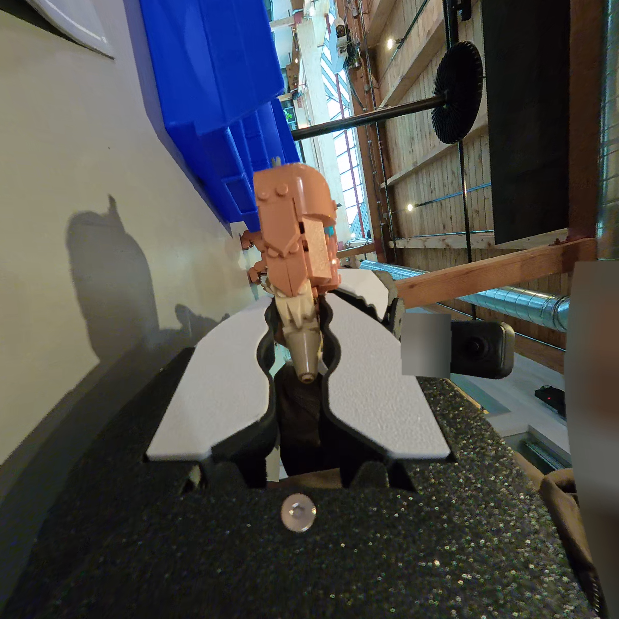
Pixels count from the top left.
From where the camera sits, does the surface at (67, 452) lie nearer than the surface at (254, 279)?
yes
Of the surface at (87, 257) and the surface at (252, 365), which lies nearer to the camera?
Looking at the surface at (87, 257) and the surface at (252, 365), the camera sits closer to the surface at (252, 365).
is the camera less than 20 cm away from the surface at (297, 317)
yes
